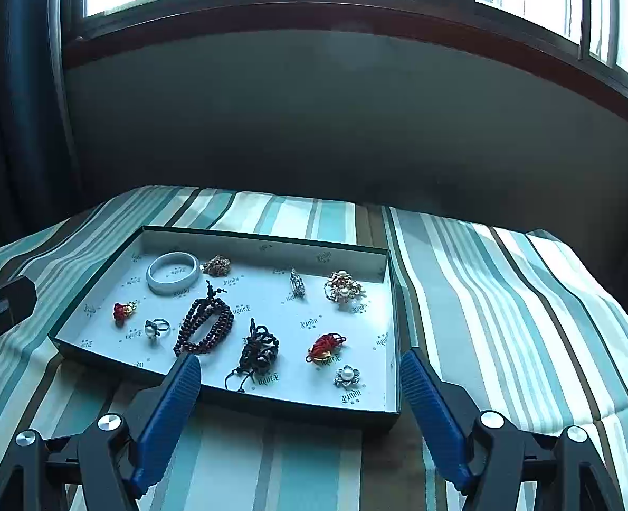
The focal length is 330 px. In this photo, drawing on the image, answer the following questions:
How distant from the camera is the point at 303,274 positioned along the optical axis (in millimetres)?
388

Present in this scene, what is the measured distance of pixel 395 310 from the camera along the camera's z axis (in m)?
0.299

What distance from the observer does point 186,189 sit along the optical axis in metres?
0.622

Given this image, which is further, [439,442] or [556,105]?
[556,105]

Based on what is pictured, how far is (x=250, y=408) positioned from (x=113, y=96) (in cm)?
90.2

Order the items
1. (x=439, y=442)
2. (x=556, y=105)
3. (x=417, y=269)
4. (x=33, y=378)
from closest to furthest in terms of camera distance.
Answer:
(x=439, y=442), (x=33, y=378), (x=417, y=269), (x=556, y=105)

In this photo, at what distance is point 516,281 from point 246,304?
392mm

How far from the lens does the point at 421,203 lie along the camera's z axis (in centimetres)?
83.4

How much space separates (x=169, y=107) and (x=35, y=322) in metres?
0.650

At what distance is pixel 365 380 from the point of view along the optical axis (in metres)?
0.271

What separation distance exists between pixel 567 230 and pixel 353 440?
1015 mm

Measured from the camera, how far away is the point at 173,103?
0.723 m

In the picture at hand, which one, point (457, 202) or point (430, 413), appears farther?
point (457, 202)

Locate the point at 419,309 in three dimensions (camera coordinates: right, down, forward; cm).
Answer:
(12.0, 6.0, 35.0)

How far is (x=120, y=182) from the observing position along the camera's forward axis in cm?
86.5

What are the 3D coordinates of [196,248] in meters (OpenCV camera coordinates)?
(-0.153, -0.011, 0.405)

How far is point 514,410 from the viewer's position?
0.238 m

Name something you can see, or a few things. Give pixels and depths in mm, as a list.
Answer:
- red knot charm [325,346]: 285 mm
